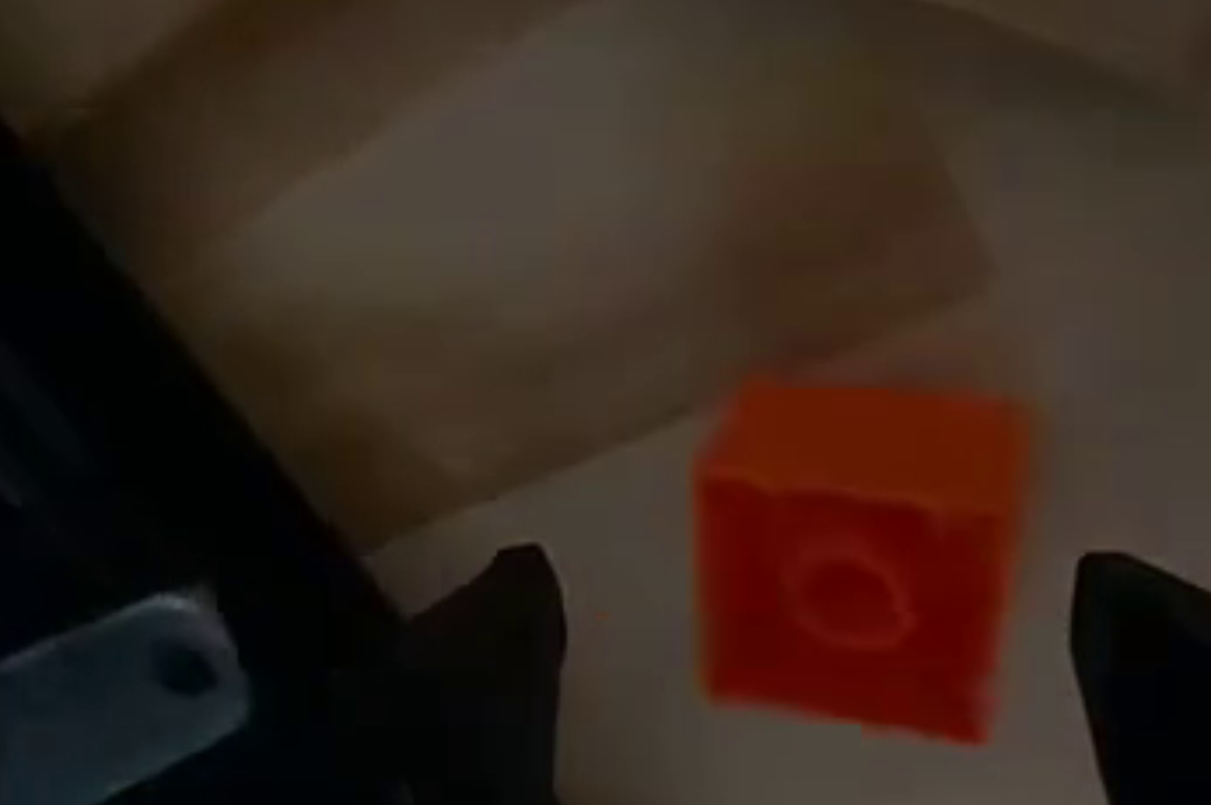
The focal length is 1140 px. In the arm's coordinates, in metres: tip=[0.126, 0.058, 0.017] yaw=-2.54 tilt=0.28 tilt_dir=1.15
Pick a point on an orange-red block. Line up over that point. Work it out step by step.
Orange-red block: pixel (866, 558)
Where the gripper would land: (841, 584)
Offset right in the image: about 0.002 m
Offset up in the image: about 0.003 m
Image right, in the arm's axes = (cos(yaw), sin(yaw)) = (cos(-2.54), sin(-2.54)) = (-0.824, -0.566)
Image up, in the arm's axes = (-sin(yaw), cos(yaw)) = (0.566, -0.824)
Move = offset right * image right + offset up * image up = 0.002 * (-0.824, -0.566) + 0.003 * (0.566, -0.824) = (0.000, -0.004) m
Target = tip + move = (0.126, 0.058) + (0.000, -0.004) = (0.126, 0.054) m
Length of the move = sqrt(0.000^2 + (-0.004)^2) = 0.004 m
Lined up already (within 0.02 m)? 0.004 < 0.02, so yes
